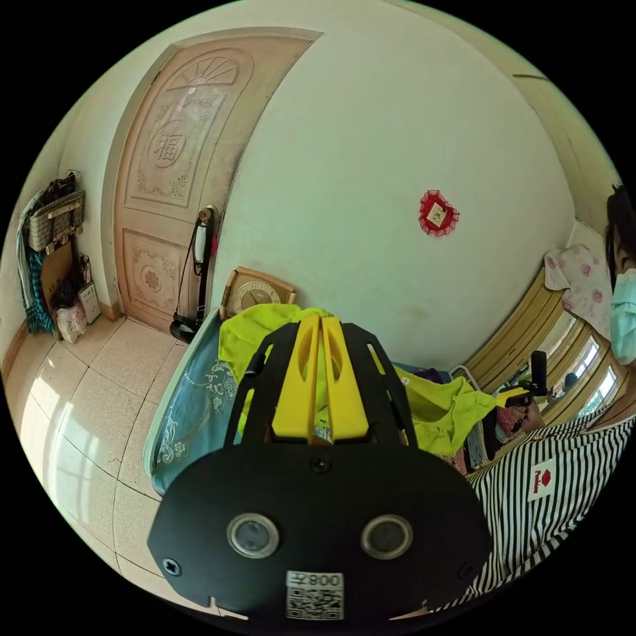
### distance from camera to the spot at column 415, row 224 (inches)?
36.7 inches from the camera.

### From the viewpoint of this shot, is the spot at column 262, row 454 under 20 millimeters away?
No

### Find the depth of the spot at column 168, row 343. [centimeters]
It's roughly 135.7 centimeters from the lens.

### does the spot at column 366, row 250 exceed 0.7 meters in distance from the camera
Yes

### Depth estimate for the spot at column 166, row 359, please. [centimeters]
That's 124.8 centimeters.

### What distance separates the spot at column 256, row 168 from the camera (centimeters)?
It's 73.8 centimeters away.

